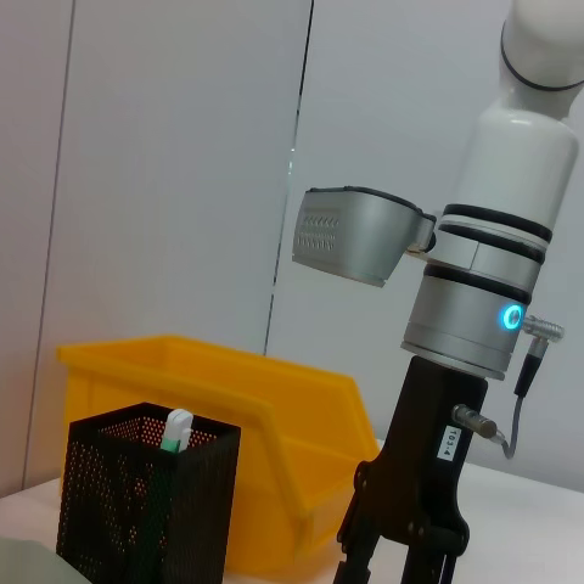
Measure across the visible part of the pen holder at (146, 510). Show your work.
Real size ≈ 9.7 cm
Edge pixels: (62, 486), (230, 507)
Size in the image = √((230 − 62)² + (507 − 486)²) = 169 px
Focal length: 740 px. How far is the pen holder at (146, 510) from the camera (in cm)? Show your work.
Depth = focal length × real size / size in the image = 740 × 9.7 / 169 = 42.5 cm
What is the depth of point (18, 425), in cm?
58.5
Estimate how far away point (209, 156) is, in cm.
77.0
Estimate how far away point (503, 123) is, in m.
0.347
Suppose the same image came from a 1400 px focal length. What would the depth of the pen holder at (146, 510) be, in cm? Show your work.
Depth = focal length × real size / size in the image = 1400 × 9.7 / 169 = 80.4 cm
